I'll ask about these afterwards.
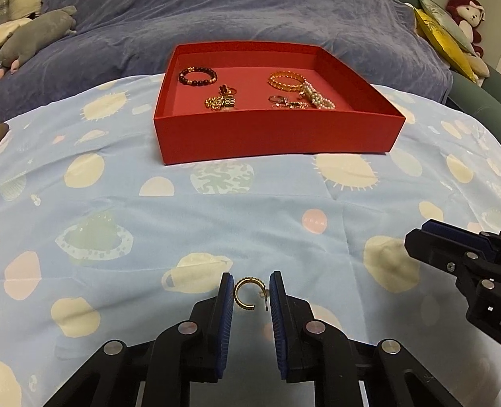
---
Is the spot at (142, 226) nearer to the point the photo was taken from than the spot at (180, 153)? Yes.
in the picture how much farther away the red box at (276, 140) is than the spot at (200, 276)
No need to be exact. 0.06m.
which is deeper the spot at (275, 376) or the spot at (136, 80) The spot at (136, 80).
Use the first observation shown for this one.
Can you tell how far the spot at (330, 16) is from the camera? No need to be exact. It's 0.84m away.
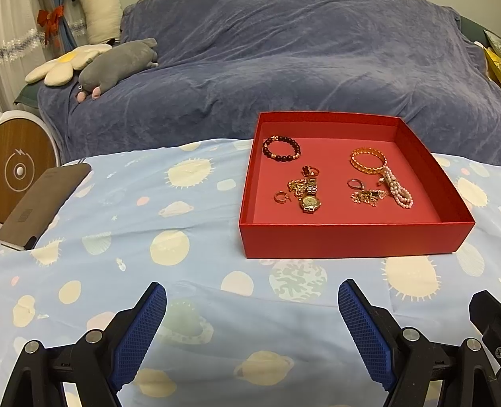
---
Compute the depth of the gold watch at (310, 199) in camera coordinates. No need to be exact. The gold watch at (310, 199) sits about 0.28m away.
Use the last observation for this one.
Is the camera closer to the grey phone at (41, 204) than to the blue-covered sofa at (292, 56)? Yes.
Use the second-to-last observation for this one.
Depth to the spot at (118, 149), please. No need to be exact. It's 0.22m away.
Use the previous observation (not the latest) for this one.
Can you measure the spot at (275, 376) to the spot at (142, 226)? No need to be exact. They're about 0.13m apart.
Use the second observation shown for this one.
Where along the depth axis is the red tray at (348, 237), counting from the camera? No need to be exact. 0.20m or so.
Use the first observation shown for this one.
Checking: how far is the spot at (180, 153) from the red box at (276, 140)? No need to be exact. I'd say 0.08m.
